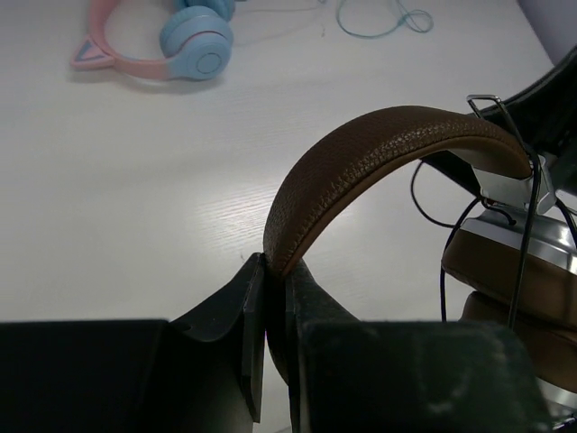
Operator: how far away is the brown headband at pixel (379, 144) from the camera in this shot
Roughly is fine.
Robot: 0.11 m
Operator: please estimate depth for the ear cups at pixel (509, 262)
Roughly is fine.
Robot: 0.17 m
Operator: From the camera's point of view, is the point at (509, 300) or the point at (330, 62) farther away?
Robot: the point at (330, 62)
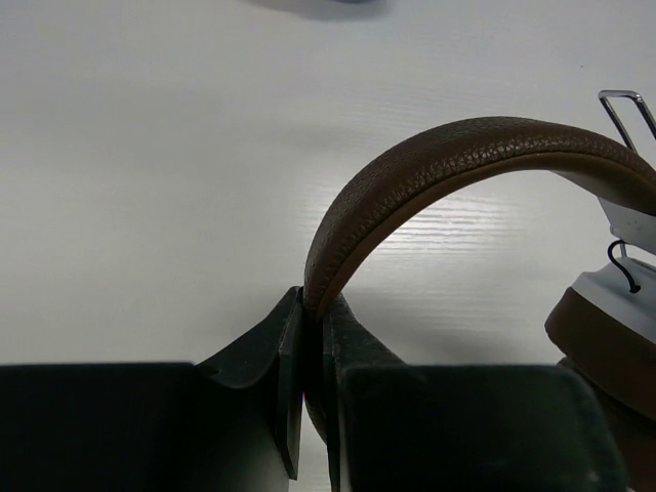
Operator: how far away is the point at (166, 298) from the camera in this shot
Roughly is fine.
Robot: 0.25 m
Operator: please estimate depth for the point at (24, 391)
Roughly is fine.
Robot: 0.03 m
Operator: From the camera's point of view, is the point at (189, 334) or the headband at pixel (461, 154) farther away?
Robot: the point at (189, 334)
